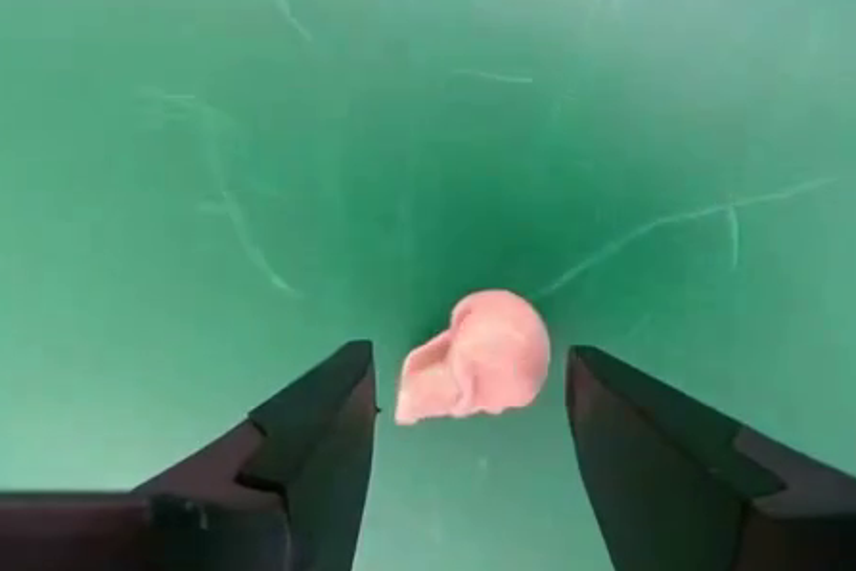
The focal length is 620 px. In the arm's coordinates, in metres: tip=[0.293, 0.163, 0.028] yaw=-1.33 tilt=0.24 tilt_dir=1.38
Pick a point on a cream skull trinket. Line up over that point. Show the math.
Cream skull trinket: at (472, 361)
Going straight down, the gripper lands at: (481, 357)
Error right in the picture ≈ -0.001 m
Error up in the picture ≈ -0.001 m
Picture right, in the arm's axes = (cos(yaw), sin(yaw)) = (cos(-1.33), sin(-1.33)) = (0.238, -0.971)
Picture up, in the arm's axes = (-sin(yaw), cos(yaw)) = (0.971, 0.238)
Move = error right × picture right + error up × picture up = -0.001 × (0.238, -0.971) + (-0.001) × (0.971, 0.238) = (-0.001, 0.001) m
New position = tip + move = (0.293, 0.163) + (-0.001, 0.001) = (0.292, 0.164) m
Length of the move = √((-0.001)² + 0.001²) = 0.001 m
Already lined up (within 0.02 m)? 0.001 < 0.02, so yes
